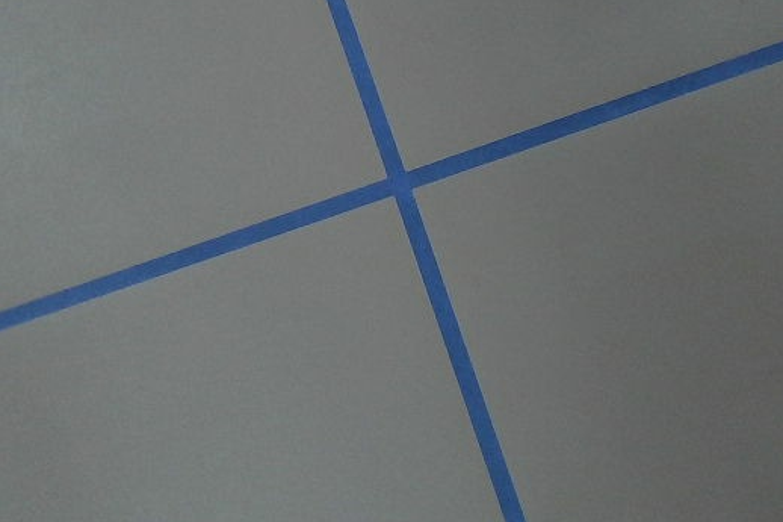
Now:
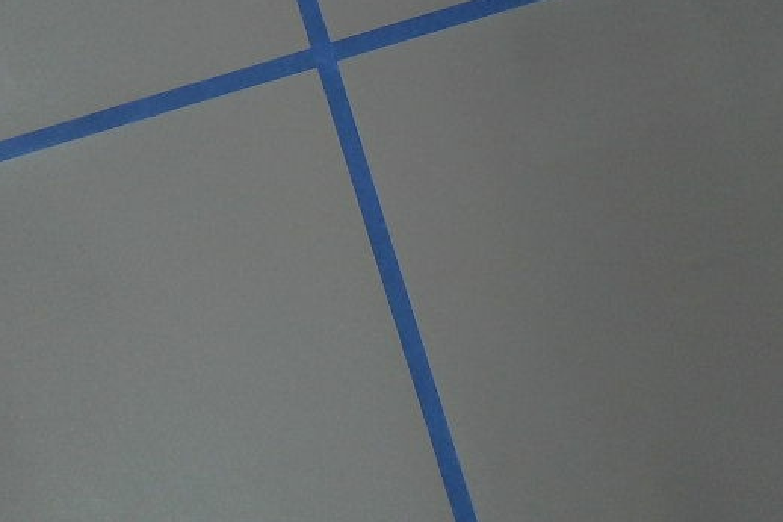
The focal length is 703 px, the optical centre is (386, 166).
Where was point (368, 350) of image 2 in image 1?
[452, 460]
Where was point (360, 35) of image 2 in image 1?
[432, 164]
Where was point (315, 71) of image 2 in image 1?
[392, 199]
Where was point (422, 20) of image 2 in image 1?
[489, 147]
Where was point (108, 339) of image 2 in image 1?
[212, 453]
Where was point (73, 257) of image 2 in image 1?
[179, 378]
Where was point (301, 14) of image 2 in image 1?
[378, 147]
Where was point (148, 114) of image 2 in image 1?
[243, 243]
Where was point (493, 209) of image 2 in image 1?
[565, 323]
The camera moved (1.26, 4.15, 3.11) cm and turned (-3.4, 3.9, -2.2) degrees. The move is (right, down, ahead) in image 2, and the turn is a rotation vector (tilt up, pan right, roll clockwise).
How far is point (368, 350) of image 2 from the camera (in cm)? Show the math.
Match in image 1: (452, 460)
Lens distortion: small
With the camera's turn undone = (452, 460) rotated by (3.4, -3.9, 2.2) degrees = (393, 413)
Disparity in y = 413 - 350 = 63 px
Pixels from centre = 413 - 166 = 247 px
Depth = (focal length * move down - pixels from centre * move ahead) / disparity = (703 * 4.15 - 247 * 3.11) / 63 = (2917.45 - 768.17) / 63 = 2149.28 / 63 = 34.1 cm
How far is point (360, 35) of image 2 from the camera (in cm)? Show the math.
Match in image 1: (432, 164)
Lens distortion: small
With the camera's turn undone = (432, 164) rotated by (3.4, -3.9, 2.2) degrees = (385, 123)
Disparity in y = 123 - 35 = 88 px
Pixels from centre = 123 - 166 = -43 px
Depth = (focal length * move down - pixels from centre * move ahead) / disparity = (703 * 4.15 - (-43) * 3.11) / 88 = (2917.45 - (-133.73)) / 88 = 3051.18 / 88 = 34.7 cm
